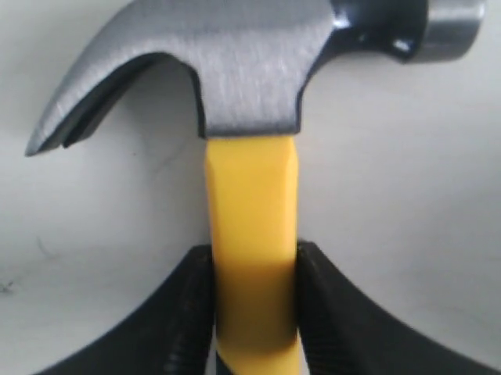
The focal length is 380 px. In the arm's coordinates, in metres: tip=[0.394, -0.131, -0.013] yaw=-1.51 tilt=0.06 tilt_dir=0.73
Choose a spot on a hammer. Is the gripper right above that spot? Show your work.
Hammer: at (251, 54)
Spot straight below the gripper: (254, 272)
Error right in the picture: about 0.000 m
Error up in the picture: about 0.065 m
Picture right, in the arm's axes = (cos(yaw), sin(yaw)) = (cos(-1.51), sin(-1.51)) = (0.061, -0.998)
Picture up, in the arm's axes = (-sin(yaw), cos(yaw)) = (0.998, 0.061)
Move = error right * picture right + error up * picture up = 0.000 * (0.061, -0.998) + 0.065 * (0.998, 0.061) = (0.065, 0.004) m
Target = tip + move = (0.394, -0.131) + (0.065, 0.004) = (0.459, -0.127) m
Length of the move = sqrt(0.065^2 + 0.004^2) = 0.065 m
Lined up (within 0.02 m)? 0.065 >= 0.02, so no
